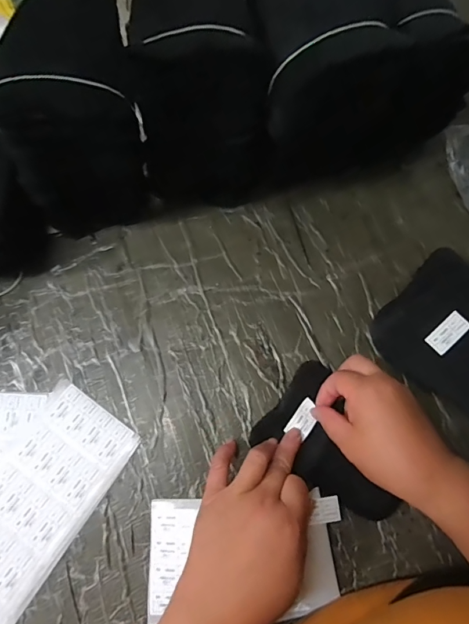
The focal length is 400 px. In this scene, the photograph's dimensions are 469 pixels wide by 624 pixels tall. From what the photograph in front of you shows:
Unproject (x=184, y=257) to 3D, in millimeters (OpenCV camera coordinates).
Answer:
(-55, -59, 438)

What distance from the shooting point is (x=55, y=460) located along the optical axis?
0.371 meters

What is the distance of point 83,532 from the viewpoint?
0.353 meters

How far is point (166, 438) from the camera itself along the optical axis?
38.0cm

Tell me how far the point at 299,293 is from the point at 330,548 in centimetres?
23.8

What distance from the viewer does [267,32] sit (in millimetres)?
325

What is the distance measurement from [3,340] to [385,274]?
0.402m

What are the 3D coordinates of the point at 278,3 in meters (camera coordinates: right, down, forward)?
(0.036, -0.253, 0.335)

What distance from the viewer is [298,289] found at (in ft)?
1.408

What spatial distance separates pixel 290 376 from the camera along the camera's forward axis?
1.309 feet

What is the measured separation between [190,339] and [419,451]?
22.8 cm

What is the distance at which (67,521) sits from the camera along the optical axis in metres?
0.355

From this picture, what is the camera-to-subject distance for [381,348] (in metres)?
0.405

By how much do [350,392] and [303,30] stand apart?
295 millimetres

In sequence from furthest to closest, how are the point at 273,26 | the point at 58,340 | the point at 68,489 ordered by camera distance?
the point at 58,340
the point at 68,489
the point at 273,26

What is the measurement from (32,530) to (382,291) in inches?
15.90

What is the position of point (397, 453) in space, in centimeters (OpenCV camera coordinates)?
(12.1, 10.6, 30.0)

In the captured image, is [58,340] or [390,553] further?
[58,340]

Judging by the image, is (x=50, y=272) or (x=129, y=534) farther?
(x=50, y=272)

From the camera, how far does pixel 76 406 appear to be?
1.270 feet

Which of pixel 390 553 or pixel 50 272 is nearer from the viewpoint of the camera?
pixel 390 553

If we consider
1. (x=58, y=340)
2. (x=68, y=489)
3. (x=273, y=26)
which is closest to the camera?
(x=273, y=26)

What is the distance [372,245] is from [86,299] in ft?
1.023
